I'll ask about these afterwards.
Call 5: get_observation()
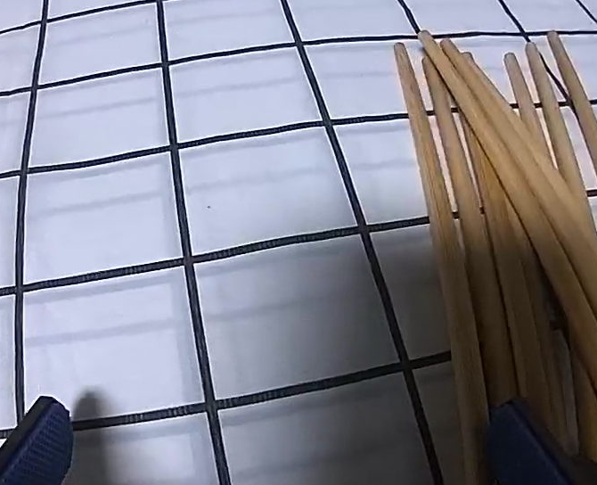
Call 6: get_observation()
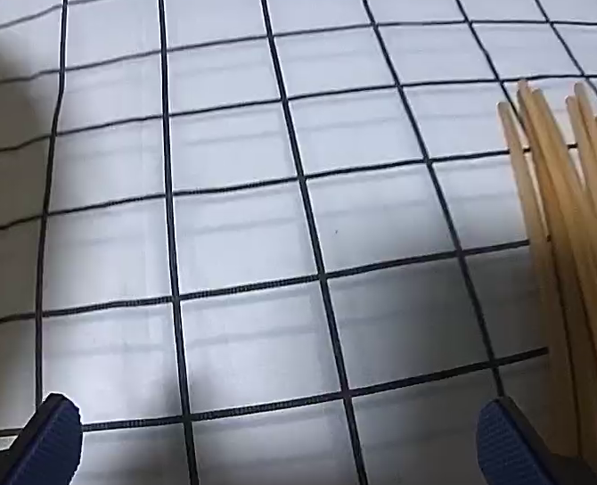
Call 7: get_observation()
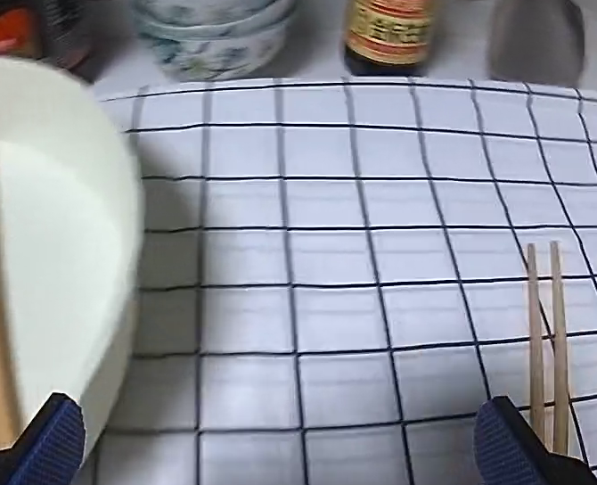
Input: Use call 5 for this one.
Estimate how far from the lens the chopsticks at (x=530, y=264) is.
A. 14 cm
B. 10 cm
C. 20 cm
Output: A
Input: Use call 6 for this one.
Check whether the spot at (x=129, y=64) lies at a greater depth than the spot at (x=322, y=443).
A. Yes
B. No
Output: A
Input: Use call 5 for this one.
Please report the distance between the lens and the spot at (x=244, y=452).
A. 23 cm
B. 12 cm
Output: B
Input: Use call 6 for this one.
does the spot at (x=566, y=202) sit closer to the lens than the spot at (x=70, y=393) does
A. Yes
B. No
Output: B
